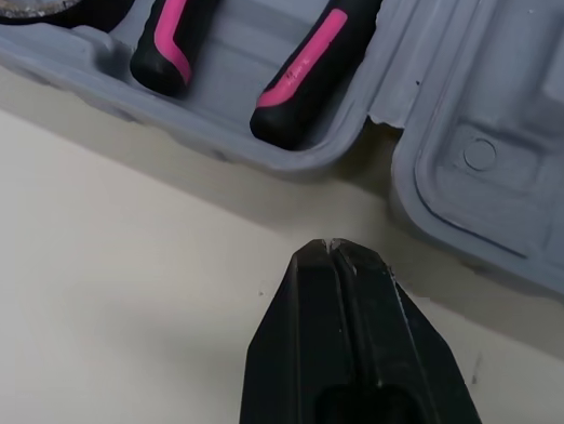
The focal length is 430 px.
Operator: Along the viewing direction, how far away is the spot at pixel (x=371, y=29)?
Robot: ~0.097 meters
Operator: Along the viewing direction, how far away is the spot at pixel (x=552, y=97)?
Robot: ~0.093 meters
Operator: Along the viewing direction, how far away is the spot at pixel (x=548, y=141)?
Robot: ~0.097 meters
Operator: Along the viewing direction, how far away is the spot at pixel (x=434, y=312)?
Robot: ~0.102 meters
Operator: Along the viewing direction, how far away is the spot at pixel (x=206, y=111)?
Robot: ~0.107 meters
